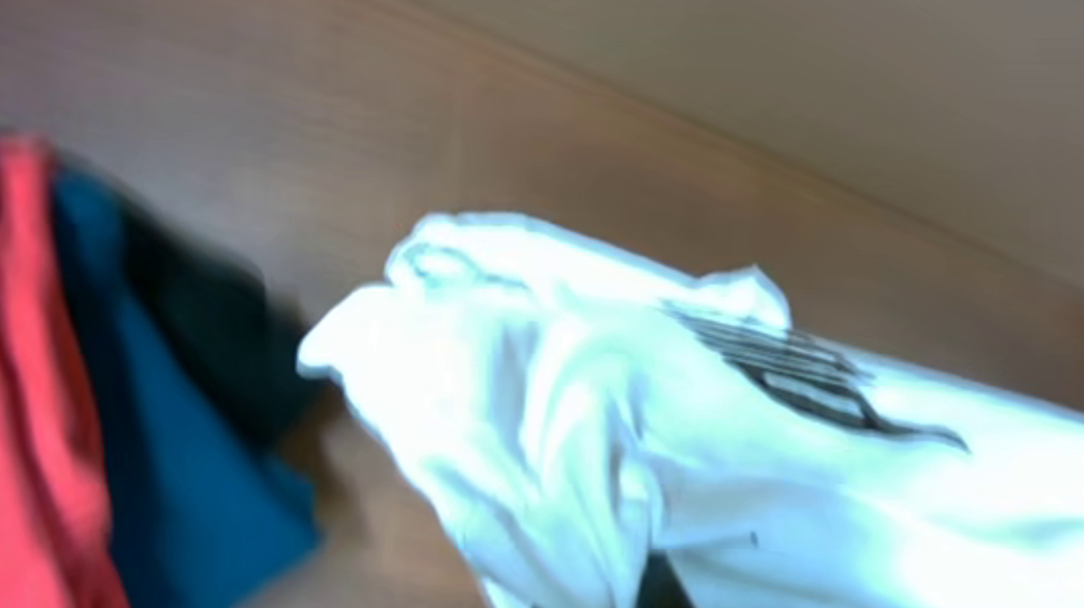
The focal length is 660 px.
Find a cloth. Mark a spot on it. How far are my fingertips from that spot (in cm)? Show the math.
Where the fingertips would meet: at (615, 565), depth ≈ 9.5 cm
Cloth: at (216, 531), depth ≈ 30.0 cm
Ahead = object depth − fingertip depth = 30.0 − 9.5 = 20.5 cm
Right of the fingertips ≈ -18.5 cm
Down from the fingertips ≈ 5.8 cm
Total distance = √(ahead² + right² + down²) = √(20.5² + (-18.5)² + 5.8²) = 28.2 cm
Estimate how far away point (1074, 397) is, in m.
0.630
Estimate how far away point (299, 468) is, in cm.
40.0
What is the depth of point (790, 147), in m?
0.531
